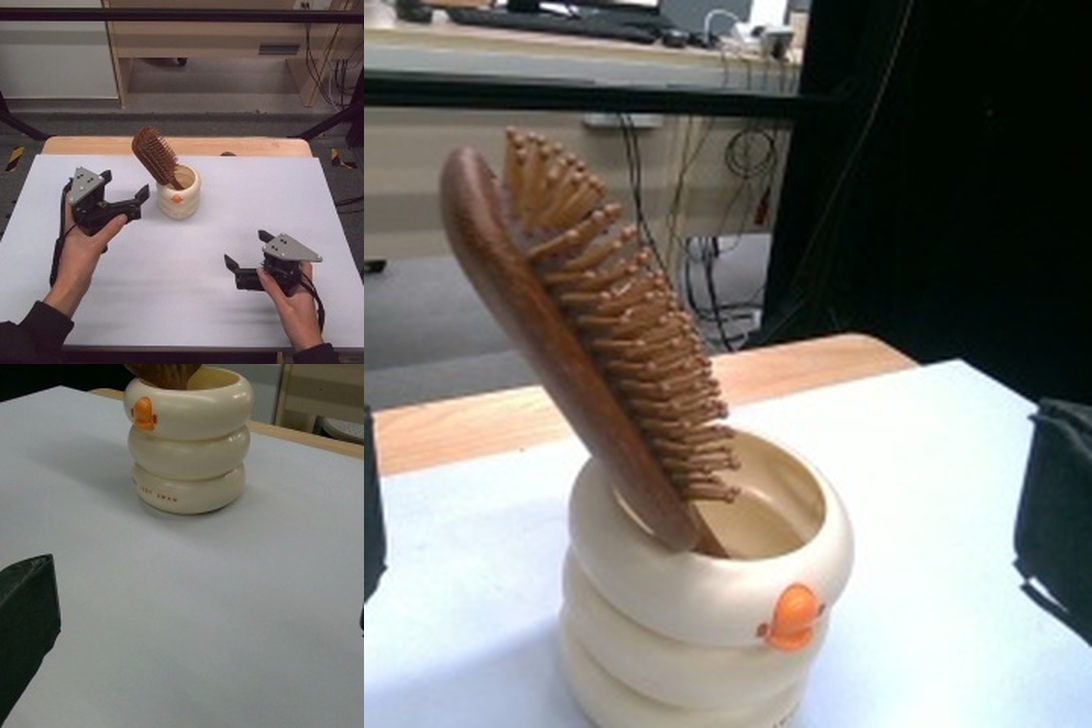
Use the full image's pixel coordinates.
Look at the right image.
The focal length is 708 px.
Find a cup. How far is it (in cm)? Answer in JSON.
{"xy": [700, 625], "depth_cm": 22.1}
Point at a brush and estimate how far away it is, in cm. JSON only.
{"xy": [586, 326], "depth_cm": 16.7}
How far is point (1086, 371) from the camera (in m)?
1.262
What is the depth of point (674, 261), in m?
1.710
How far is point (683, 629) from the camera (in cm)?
22.4
